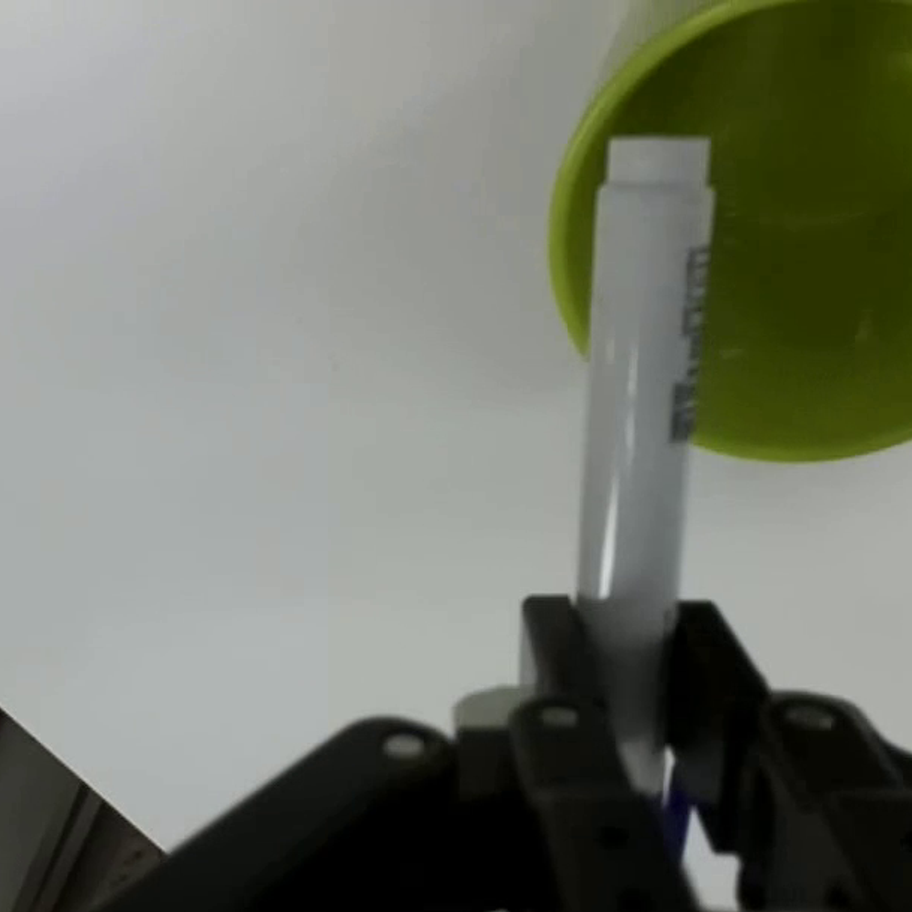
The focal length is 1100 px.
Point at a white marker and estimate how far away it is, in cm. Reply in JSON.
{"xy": [653, 199], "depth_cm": 14.5}
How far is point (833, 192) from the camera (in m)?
0.263
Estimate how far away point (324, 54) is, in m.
0.283
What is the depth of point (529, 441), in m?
0.348
